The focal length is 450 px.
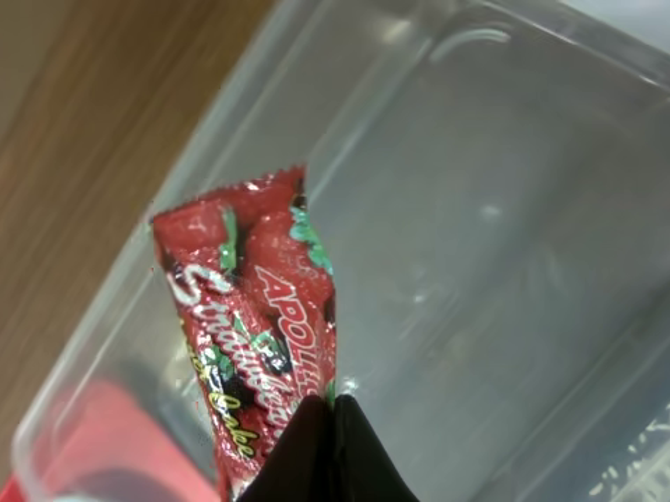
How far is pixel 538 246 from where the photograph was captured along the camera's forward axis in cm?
22.1

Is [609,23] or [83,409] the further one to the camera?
[83,409]

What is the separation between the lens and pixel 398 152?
0.248 m

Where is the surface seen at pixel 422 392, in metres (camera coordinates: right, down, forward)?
(0.045, 0.074, 0.237)

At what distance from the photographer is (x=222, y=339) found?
10.3 centimetres

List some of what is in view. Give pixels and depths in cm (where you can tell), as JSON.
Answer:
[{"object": "clear tub", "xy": [542, 209]}, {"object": "red snack wrapper", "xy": [251, 335], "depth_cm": 10.1}]

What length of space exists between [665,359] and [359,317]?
142mm

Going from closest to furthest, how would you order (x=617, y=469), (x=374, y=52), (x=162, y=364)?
(x=617, y=469) < (x=374, y=52) < (x=162, y=364)

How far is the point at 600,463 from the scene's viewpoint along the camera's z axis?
0.205m

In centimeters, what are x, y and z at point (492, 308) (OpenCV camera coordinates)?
(7.8, 2.9, 22.7)

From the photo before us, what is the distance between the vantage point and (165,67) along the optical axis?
313mm

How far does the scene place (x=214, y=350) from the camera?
0.340ft

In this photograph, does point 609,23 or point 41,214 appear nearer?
point 609,23

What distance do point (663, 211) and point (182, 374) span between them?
0.275 metres

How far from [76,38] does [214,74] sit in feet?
0.466

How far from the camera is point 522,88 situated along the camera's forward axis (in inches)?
8.97

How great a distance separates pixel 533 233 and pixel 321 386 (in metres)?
0.164

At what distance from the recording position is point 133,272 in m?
0.309
